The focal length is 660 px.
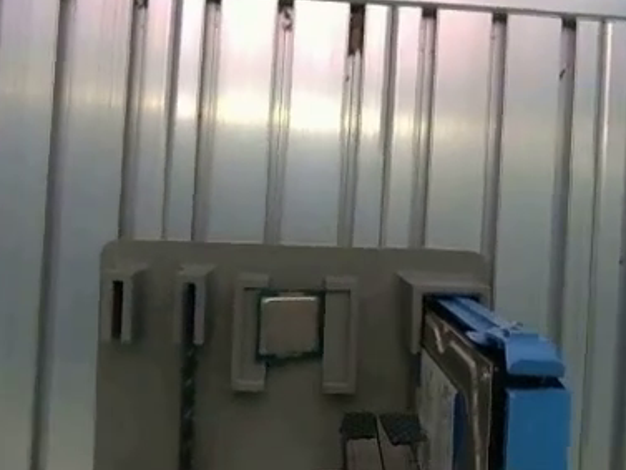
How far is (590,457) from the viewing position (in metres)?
0.37

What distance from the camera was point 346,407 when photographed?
0.36 m

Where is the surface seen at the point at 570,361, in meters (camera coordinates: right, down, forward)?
(0.144, 0.070, 0.368)

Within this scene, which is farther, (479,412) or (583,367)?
(583,367)

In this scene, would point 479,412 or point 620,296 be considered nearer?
point 479,412

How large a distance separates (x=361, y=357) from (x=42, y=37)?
0.25 metres

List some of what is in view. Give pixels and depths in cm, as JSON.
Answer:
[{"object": "disk", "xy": [445, 389], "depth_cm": 26.9}, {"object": "holder", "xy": [173, 364], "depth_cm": 35.8}, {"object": "small chip", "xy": [289, 324], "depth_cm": 34.9}]

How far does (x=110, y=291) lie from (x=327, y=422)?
13.3cm

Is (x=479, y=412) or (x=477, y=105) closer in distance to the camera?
(x=479, y=412)

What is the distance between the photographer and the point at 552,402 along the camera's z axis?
0.21 meters

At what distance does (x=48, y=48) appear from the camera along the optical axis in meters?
0.36

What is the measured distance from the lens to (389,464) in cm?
13.4

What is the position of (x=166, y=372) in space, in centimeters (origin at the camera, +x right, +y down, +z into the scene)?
(-7.7, 7.3, 35.8)

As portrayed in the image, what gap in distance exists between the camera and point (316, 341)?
1.159 feet

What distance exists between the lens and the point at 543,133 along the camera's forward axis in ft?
1.19

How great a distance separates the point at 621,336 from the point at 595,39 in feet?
0.55

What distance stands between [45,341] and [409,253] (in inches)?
8.06

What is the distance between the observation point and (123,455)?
0.36m
